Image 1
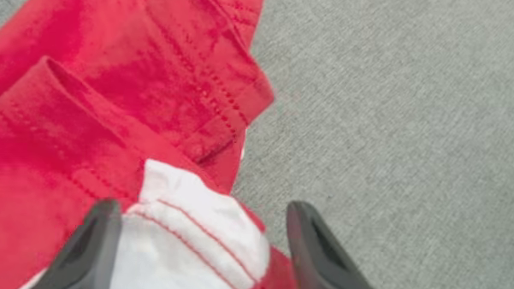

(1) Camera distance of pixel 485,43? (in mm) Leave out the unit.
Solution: 269
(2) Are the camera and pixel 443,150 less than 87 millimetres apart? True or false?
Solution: False.
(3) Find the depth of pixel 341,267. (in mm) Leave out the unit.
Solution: 83
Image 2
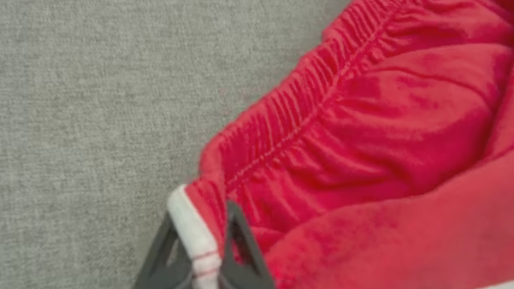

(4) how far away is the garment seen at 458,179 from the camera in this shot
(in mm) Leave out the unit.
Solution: 127
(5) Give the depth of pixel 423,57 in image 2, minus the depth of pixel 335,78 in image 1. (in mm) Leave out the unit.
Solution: -42
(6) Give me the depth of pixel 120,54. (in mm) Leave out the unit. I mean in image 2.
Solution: 147
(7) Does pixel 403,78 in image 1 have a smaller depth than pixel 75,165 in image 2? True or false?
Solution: False.
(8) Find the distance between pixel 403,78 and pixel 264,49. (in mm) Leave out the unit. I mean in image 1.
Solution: 74
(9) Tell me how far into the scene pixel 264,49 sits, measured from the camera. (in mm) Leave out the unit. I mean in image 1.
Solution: 195
